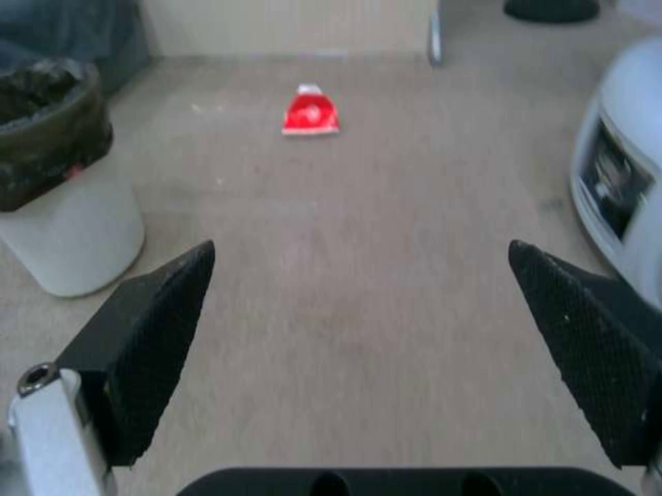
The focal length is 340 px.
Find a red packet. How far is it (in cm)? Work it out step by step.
Location: (311, 116)
Edges: (287, 109), (336, 109)
Size in pixels = 336 − 287 = 49 px
True size ≈ 14.4 cm
Depth = focal length × true size / size in pixels = 340 × 14.4 / 49 = 99.9 cm
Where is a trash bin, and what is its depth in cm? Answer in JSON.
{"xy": [72, 226], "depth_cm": 57.8}
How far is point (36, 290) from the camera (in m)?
0.64
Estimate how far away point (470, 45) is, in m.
1.35
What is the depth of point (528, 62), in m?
1.20
